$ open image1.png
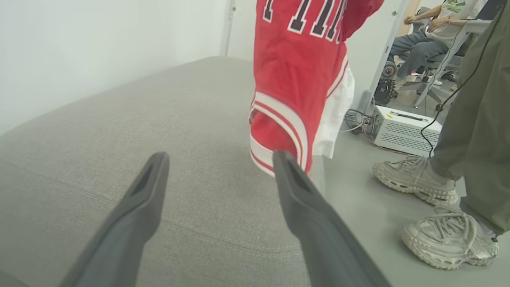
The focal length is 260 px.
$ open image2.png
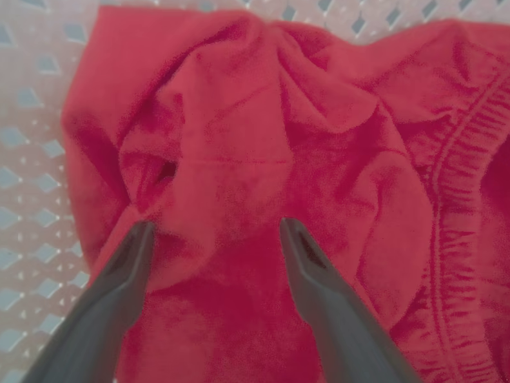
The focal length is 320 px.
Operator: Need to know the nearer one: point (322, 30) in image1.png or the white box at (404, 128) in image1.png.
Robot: point (322, 30) in image1.png
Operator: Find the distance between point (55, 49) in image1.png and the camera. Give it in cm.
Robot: 56 cm
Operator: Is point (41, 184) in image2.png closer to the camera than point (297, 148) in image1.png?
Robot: yep
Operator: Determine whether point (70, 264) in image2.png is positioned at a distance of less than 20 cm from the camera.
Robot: yep
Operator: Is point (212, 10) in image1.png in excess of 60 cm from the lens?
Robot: yep
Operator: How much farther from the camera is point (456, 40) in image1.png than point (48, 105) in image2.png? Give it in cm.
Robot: 160 cm
